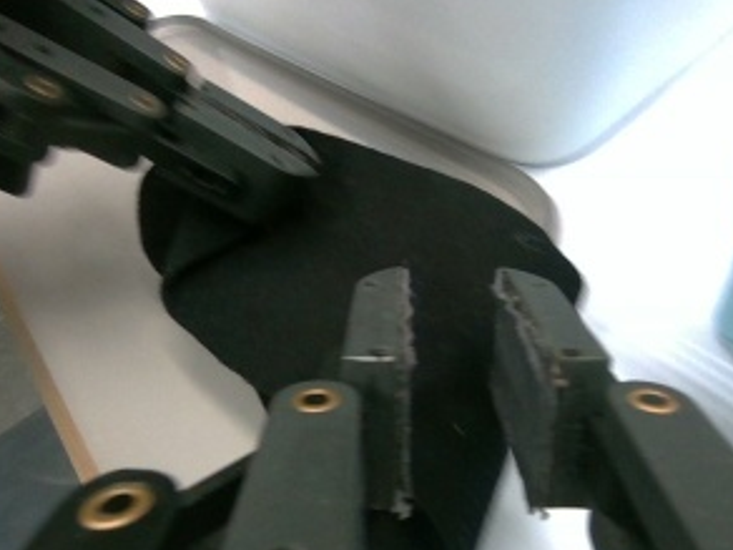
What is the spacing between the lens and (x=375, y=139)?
23.7cm

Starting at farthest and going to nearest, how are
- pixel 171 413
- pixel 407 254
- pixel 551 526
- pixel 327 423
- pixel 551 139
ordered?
pixel 551 139 → pixel 171 413 → pixel 407 254 → pixel 551 526 → pixel 327 423

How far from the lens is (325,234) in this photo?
0.166 m

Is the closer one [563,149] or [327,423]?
[327,423]

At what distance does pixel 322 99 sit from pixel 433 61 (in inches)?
3.19

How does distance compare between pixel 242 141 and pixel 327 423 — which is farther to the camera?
pixel 242 141

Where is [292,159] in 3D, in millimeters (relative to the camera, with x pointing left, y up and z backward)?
(21, 34, -164)

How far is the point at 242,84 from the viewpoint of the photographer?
0.295 meters

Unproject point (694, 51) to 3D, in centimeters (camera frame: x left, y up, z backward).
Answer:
(-13.5, 9.2, -21.4)

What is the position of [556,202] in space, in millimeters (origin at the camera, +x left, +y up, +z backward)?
(-68, 26, -191)

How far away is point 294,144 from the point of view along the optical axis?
0.167 m

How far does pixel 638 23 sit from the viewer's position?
170mm

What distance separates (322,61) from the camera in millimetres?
266

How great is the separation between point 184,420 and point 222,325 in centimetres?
3.8

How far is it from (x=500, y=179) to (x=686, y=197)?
0.064 meters

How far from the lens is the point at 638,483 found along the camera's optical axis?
5.1cm

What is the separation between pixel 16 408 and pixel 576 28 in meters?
0.211

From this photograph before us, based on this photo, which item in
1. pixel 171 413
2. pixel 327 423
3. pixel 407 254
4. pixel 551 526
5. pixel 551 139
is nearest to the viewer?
pixel 327 423

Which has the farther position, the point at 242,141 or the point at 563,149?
the point at 563,149

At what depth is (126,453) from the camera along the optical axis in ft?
0.529

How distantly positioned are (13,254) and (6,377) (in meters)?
0.067

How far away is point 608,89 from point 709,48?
82 mm

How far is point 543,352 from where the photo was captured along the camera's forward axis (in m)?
0.071
